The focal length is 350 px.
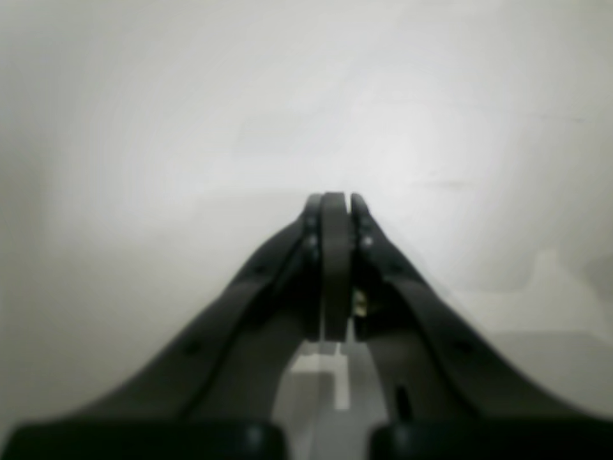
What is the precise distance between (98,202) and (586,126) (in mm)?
212

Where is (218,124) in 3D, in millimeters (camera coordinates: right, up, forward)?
(-38, 47, 157)

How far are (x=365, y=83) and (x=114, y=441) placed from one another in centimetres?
15.2

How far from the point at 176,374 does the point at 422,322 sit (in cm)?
4.5

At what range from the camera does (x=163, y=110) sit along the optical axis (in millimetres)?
161

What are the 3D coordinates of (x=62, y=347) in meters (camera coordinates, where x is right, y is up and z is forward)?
(-0.099, -0.048, 0.148)

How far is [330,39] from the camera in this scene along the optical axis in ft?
0.520

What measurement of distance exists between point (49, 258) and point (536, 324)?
203 mm

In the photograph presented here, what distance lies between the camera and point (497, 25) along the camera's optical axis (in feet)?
0.493

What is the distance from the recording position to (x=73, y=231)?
156 millimetres

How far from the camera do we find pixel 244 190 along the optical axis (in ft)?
0.493

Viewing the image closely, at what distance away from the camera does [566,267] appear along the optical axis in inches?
5.14

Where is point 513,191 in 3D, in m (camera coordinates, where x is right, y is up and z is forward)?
(0.086, 0.016, 0.138)

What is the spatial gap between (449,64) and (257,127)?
0.090m

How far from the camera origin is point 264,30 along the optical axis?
0.163 m

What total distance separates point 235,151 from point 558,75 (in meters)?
0.145

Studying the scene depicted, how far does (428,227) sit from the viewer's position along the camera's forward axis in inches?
5.52

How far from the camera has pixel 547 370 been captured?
0.125m
